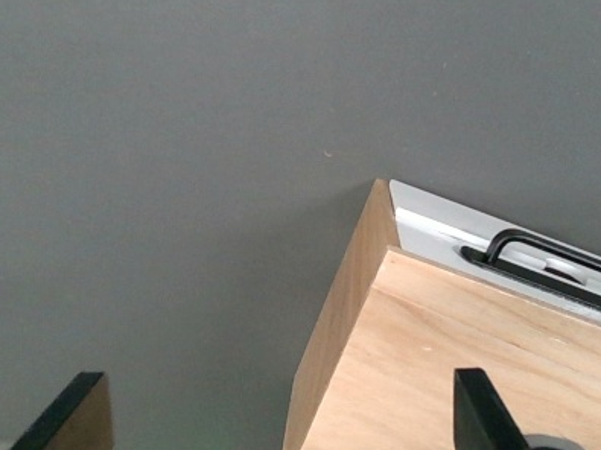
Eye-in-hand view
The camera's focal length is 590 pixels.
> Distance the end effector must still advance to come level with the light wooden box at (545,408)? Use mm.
259 mm.
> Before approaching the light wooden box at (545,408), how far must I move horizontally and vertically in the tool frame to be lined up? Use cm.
Right: 17.5 cm, then down: 12.5 cm.
